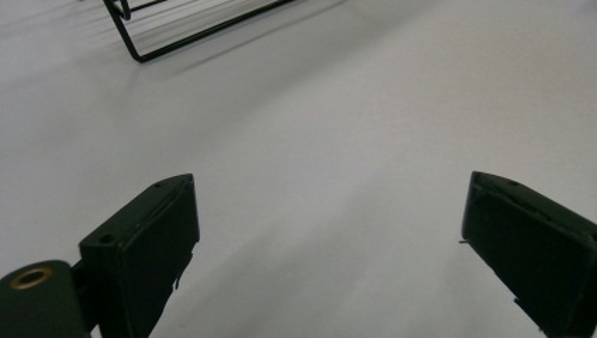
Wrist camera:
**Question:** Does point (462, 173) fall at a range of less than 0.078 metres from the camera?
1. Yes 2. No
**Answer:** 2

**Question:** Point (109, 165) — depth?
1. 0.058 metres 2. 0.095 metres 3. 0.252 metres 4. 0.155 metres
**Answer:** 4

